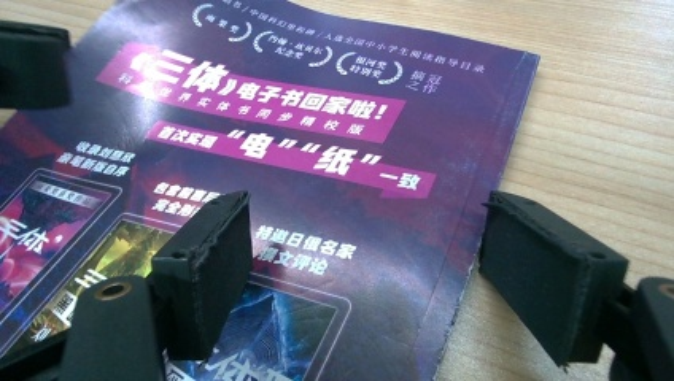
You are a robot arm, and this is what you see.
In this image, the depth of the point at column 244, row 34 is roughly 16.4 cm.
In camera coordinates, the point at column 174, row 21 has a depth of 17.6 cm.
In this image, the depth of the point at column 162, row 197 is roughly 12.2 cm.
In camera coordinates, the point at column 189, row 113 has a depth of 14.3 cm.
